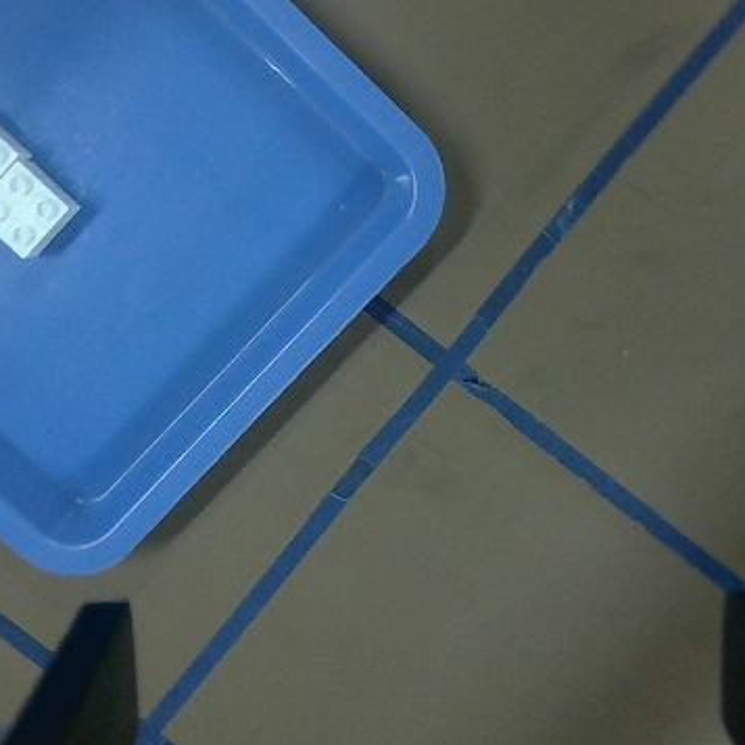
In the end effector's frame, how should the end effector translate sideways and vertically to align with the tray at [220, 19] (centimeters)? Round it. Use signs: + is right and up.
-7, 14
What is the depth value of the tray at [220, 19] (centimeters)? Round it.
45
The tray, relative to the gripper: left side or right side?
left
